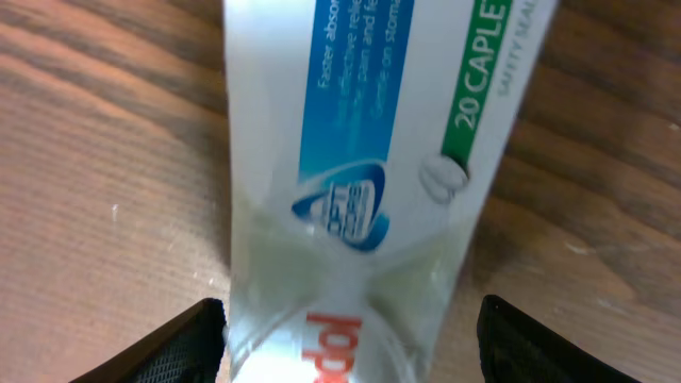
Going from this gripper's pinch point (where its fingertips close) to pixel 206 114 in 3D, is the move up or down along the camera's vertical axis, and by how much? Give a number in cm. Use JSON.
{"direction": "up", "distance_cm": 5.3}

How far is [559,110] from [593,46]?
14 millimetres

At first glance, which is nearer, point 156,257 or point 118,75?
point 118,75

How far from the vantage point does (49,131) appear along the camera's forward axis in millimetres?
89

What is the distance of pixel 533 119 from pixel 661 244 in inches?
2.07

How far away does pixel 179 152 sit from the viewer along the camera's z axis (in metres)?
0.09

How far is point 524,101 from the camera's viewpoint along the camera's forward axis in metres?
0.08

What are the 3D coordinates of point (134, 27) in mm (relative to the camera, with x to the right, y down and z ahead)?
(-48, -38, 78)

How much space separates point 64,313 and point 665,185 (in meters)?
0.18

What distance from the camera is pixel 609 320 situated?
103mm

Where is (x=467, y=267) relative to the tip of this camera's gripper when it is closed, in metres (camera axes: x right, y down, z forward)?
(0.037, -0.012, 0.003)

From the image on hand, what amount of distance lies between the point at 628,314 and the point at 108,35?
159 mm

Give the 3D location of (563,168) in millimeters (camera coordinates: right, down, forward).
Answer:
(55, -6, 86)

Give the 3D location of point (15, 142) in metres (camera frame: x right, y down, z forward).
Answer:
(-0.086, -0.013, 0.090)

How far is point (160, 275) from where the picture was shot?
0.344 feet

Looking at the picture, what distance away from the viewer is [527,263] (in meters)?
0.10

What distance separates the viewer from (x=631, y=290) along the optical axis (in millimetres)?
98

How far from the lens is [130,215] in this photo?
0.10 m

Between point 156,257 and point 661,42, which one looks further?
point 156,257

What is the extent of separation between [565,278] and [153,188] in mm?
118

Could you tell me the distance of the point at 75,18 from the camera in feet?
0.26

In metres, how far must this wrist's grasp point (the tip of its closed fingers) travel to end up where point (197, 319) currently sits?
0.04

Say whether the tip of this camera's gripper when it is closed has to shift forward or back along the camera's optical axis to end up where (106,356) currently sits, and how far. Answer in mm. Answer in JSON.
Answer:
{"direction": "forward", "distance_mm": 25}

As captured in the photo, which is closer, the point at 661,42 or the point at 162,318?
the point at 661,42

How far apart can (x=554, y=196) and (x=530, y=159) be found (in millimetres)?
13
